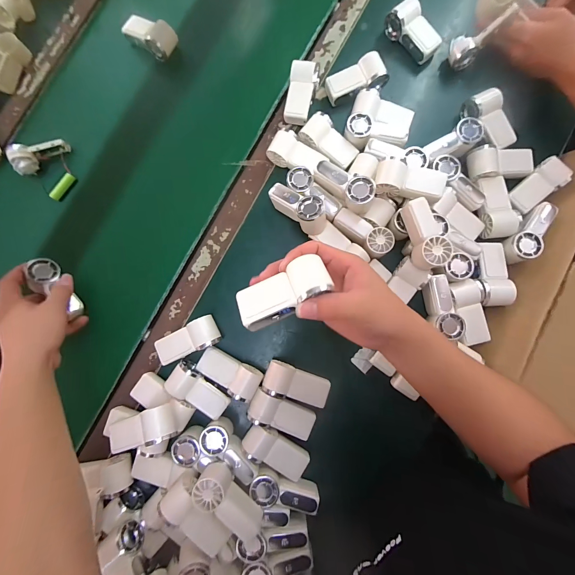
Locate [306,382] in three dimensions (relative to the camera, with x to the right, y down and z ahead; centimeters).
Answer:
(2.7, 13.7, 41.6)

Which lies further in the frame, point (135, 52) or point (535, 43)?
point (135, 52)

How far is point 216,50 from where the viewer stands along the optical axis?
0.516 meters

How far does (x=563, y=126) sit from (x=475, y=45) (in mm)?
190

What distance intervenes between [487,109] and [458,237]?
19.7 centimetres

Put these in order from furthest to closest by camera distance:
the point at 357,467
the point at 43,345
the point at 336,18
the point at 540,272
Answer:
the point at 336,18, the point at 357,467, the point at 540,272, the point at 43,345

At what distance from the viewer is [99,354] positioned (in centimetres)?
46.9

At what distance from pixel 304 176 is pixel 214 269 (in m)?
0.199

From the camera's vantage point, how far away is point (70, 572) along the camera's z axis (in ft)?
0.915

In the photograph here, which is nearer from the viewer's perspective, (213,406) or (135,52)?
(213,406)

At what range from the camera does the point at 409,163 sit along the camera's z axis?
0.424 m

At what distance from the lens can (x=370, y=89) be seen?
44.3cm

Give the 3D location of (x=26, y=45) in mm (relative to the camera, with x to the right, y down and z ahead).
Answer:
(-465, -431, 515)

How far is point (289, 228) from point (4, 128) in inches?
20.75

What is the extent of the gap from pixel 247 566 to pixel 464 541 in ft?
0.914

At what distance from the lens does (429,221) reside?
1.245 ft

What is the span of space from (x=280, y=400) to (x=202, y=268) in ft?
0.769

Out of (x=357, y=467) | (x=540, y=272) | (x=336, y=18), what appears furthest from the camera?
(x=336, y=18)

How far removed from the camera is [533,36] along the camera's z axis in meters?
0.414

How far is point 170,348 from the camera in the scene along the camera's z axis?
426mm

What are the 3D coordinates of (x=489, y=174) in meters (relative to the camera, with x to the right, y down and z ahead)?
(0.301, -0.168, 0.430)

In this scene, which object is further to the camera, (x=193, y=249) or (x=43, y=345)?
(x=193, y=249)

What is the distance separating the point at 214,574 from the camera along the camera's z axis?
364 millimetres
